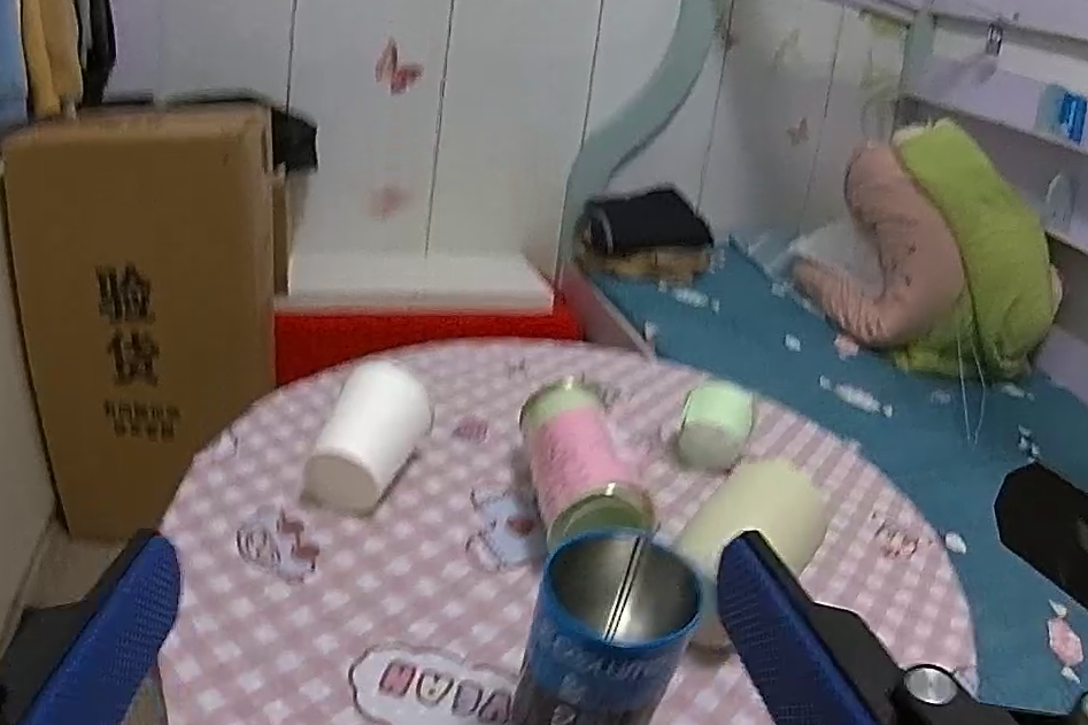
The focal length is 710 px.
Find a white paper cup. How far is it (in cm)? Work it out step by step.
Pixel: (379, 422)
Edge pixels: (334, 509), (405, 371)
Size in pixels = √((405 − 334)² + (509 − 371)²) = 155 px
Actual size ≈ 10.6 cm
Distance = focal length × actual size ÷ size in pixels = 710 × 10.6 ÷ 155 = 48.6 cm
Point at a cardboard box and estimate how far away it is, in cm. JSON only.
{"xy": [137, 220], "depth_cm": 104.2}
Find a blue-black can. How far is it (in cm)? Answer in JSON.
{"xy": [616, 603], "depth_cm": 25.9}
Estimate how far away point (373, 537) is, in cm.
43.2
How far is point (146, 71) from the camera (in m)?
1.51
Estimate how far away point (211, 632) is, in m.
0.34
